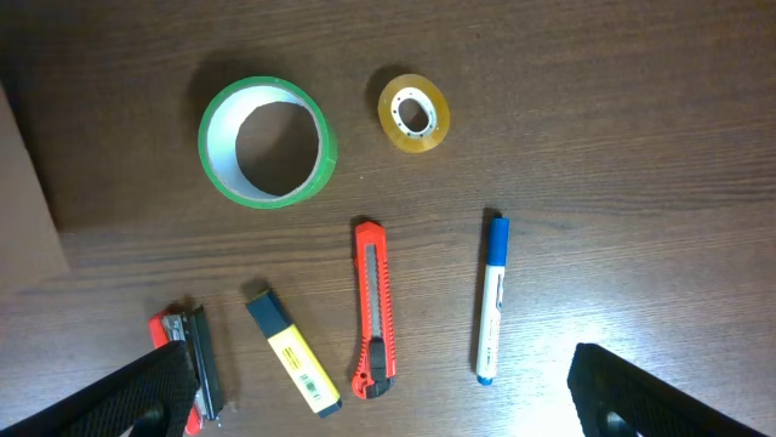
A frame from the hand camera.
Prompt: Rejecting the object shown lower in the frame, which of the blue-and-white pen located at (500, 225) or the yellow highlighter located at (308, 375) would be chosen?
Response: The blue-and-white pen.

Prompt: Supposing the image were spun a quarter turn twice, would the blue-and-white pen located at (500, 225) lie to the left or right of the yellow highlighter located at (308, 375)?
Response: Left.

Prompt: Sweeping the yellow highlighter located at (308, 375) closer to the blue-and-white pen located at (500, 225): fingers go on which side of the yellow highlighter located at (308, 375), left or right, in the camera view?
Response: Left.

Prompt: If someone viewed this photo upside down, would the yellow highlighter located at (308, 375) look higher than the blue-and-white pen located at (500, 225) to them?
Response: Yes.

